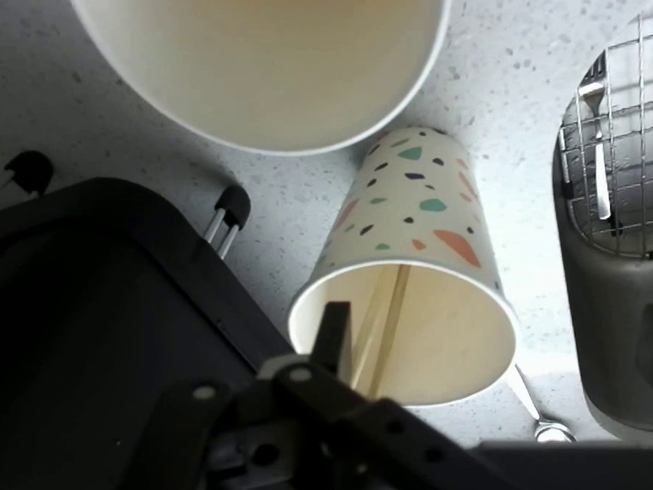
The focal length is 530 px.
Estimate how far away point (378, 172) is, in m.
0.231
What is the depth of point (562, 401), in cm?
41.1
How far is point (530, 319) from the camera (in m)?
0.350
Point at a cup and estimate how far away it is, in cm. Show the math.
Location: (409, 231)
Edges: (332, 228), (516, 320)
Span in pixels = sqrt((516 - 332)**2 + (320 - 228)**2) = 206 px
Physical span ~ 7.9 cm
Depth = focal length * physical span / span in pixels = 530 * 7.9 / 206 = 20.3 cm
